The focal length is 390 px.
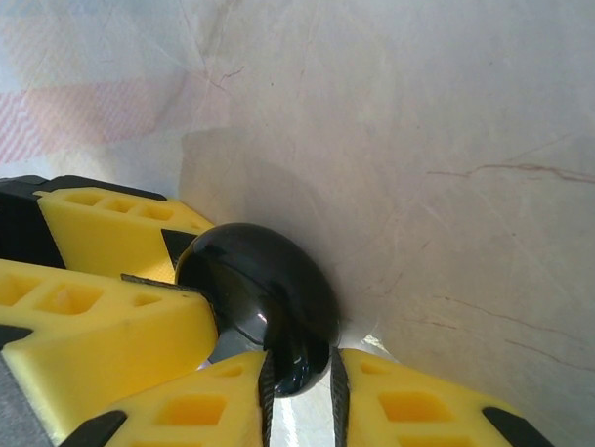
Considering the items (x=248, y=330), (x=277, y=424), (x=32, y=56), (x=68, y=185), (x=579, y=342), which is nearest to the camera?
(x=579, y=342)

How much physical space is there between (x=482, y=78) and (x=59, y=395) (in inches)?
3.55

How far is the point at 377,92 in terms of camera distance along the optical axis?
2.74 inches

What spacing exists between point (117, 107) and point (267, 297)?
0.348 ft

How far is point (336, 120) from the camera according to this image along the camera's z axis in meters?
0.078

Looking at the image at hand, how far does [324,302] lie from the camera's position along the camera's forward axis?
91 millimetres

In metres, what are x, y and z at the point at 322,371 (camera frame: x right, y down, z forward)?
(0.006, 0.036, 0.094)

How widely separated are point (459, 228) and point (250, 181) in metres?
0.057

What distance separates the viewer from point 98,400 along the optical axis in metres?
0.075

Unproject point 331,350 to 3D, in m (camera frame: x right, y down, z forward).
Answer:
(0.008, 0.031, 0.093)

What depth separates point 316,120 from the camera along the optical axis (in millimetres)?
82

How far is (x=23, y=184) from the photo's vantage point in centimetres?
12.3

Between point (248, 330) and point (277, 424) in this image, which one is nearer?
point (248, 330)

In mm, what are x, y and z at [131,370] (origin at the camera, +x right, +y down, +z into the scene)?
(-35, 30, 79)

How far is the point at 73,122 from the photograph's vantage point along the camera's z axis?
18.8 cm

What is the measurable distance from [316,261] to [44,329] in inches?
2.34

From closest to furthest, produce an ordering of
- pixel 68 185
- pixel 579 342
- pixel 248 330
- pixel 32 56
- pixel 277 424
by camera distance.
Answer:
pixel 579 342 < pixel 248 330 < pixel 68 185 < pixel 277 424 < pixel 32 56

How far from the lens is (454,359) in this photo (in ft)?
0.259

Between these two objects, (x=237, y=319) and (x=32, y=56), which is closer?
(x=237, y=319)

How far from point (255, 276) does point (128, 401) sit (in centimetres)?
3.6

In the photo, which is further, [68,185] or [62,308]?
[68,185]

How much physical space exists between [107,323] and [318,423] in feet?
0.274

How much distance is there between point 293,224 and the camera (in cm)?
9.9
